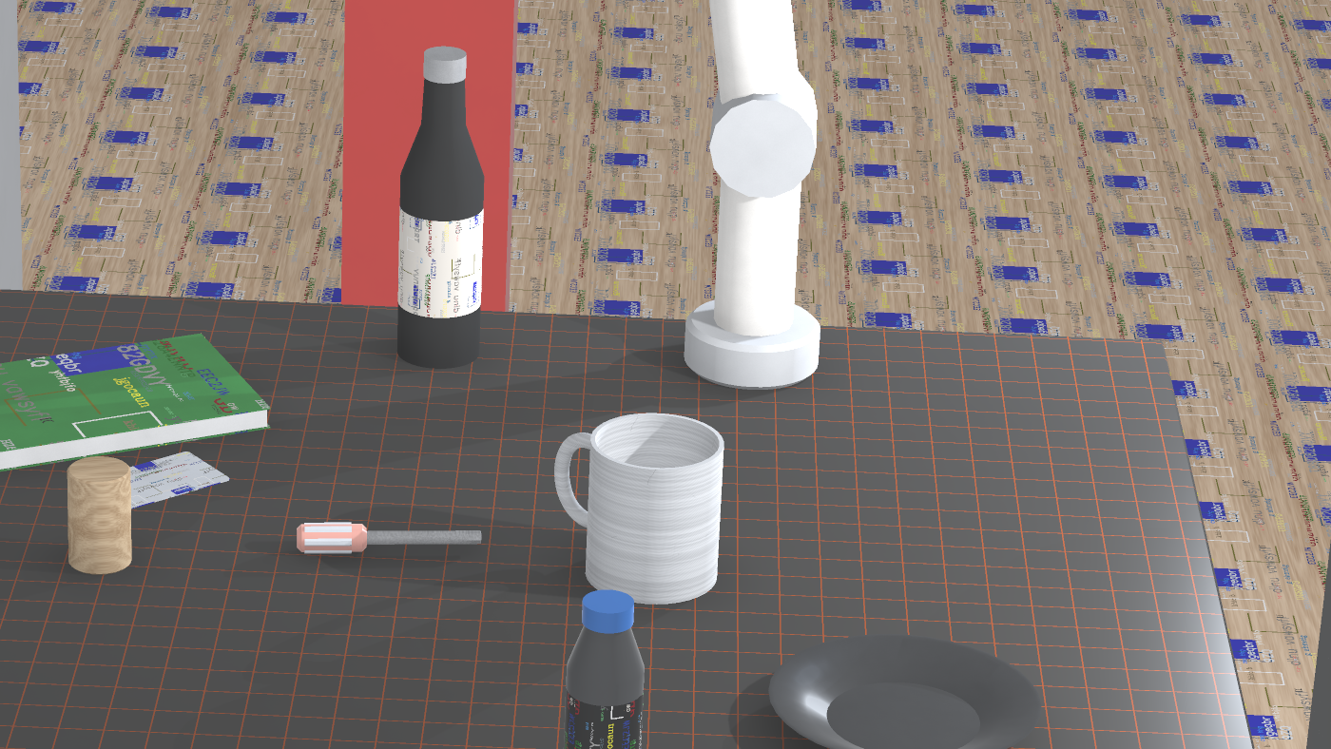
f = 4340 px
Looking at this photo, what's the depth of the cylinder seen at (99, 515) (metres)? 2.80
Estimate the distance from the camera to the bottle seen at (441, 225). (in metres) 3.09
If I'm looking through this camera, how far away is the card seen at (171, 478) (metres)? 2.95
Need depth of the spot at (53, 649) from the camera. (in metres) 2.72
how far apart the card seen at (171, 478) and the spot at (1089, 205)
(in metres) 3.13
